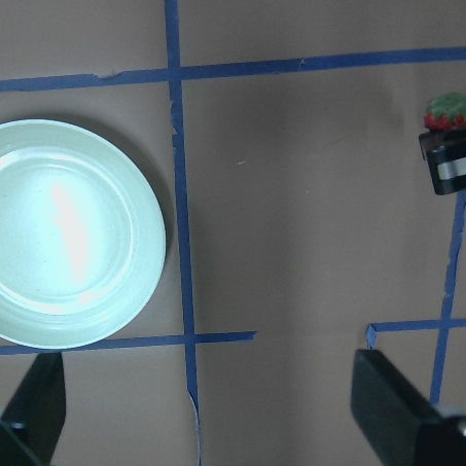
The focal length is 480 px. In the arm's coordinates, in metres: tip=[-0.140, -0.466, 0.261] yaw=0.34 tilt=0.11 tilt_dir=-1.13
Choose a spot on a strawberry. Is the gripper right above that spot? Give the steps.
Strawberry: pixel (449, 112)
Where the gripper would land: (189, 196)
Error right in the image ≈ 0.173 m
Error up in the image ≈ 0.068 m
Image right, in the arm's axes = (cos(yaw), sin(yaw)) = (cos(0.34), sin(0.34)) = (0.943, 0.333)
Image up, in the arm's axes = (-sin(yaw), cos(yaw)) = (-0.333, 0.943)
Move = error right · image right + error up · image up = 0.173 · (0.943, 0.333) + 0.068 · (-0.333, 0.943) = (0.140, 0.122) m
Goal = tip + move = (-0.140, -0.466) + (0.140, 0.122) = (0.000, -0.344) m
Distance to move = √(0.140² + 0.122²) = 0.186 m
Lined up (within 0.02 m)? 0.186 ≥ 0.02, so no
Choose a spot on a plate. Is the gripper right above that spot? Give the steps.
Plate: pixel (44, 226)
Where the gripper would land: (189, 196)
Error right in the image ≈ -0.124 m
Error up in the image ≈ -0.023 m
Image right, in the arm's axes = (cos(yaw), sin(yaw)) = (cos(0.34), sin(0.34)) = (0.943, 0.333)
Image up, in the arm's axes = (-sin(yaw), cos(yaw)) = (-0.333, 0.943)
Move = error right · image right + error up · image up = -0.124 · (0.943, 0.333) + (-0.023) · (-0.333, 0.943) = (-0.109, -0.063) m
Goal = tip + move = (-0.140, -0.466) + (-0.109, -0.063) = (-0.249, -0.529) m
Distance to move = √((-0.109)² + (-0.063)²) = 0.126 m
Lined up (within 0.02 m)? 0.126 ≥ 0.02, so no
